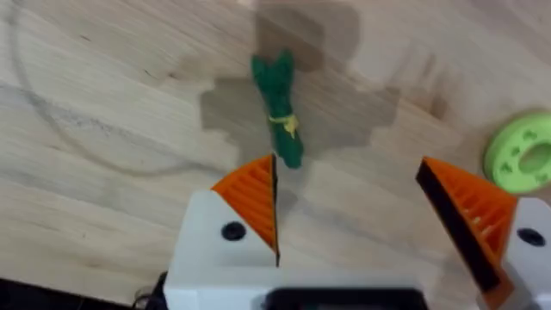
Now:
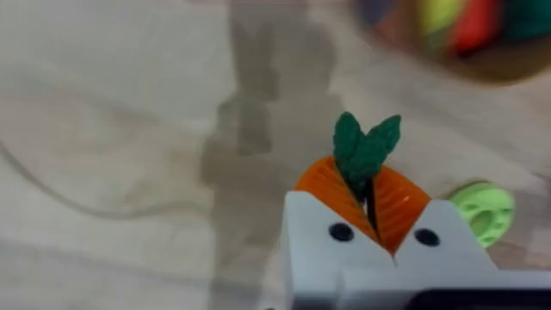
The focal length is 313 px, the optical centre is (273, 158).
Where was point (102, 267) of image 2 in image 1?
[144, 147]
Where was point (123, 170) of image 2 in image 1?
[174, 40]
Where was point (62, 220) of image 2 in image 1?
[109, 88]
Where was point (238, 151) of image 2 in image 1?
[294, 35]
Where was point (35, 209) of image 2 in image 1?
[85, 71]
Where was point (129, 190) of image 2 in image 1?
[178, 64]
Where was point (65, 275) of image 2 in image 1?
[108, 149]
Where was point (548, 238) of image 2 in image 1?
out of view
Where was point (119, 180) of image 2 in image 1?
[169, 50]
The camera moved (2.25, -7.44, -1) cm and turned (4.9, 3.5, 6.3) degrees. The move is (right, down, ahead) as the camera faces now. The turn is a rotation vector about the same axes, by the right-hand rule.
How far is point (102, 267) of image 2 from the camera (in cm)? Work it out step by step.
Same point in image 1: (144, 147)
Lens distortion: small
Corrected for the turn = (144, 147) rotated by (-4.9, -3.5, -6.3) degrees = (122, 190)
Parallax in y = 190 − 267 = -77 px
Pixels from centre = 190 − 158 = 32 px
Depth = (focal length × move down − pixels from centre × move ahead) / parallax = (313 × (-7.44) − 32 × (-1)) / (-77) = (-2328.72 − (-32)) / (-77) = -2296.72 / (-77) = 29.8 cm
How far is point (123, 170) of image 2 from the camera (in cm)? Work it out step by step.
Same point in image 1: (174, 40)
Lens distortion: small
Corrected for the turn = (174, 40) rotated by (-4.9, -3.5, -6.3) degrees = (145, 80)
Parallax in y = 80 − 170 = -90 px
Pixels from centre = 80 − 158 = -78 px
Depth = (focal length × move down − pixels from centre × move ahead) / parallax = (313 × (-7.44) − (-78) × (-1)) / (-90) = (-2328.72 − 78) / (-90) = -2406.72 / (-90) = 26.7 cm
